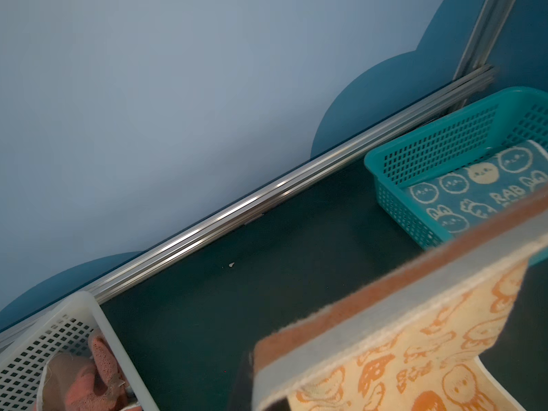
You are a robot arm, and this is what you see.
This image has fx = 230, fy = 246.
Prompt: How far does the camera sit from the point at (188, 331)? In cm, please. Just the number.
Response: 38.9

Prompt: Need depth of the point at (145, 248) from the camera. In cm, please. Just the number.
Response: 43.7

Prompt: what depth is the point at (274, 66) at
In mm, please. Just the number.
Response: 351

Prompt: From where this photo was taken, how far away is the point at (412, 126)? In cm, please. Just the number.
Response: 52.4

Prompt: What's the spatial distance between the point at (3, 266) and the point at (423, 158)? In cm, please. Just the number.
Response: 75.6

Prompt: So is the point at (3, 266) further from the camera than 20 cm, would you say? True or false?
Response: true

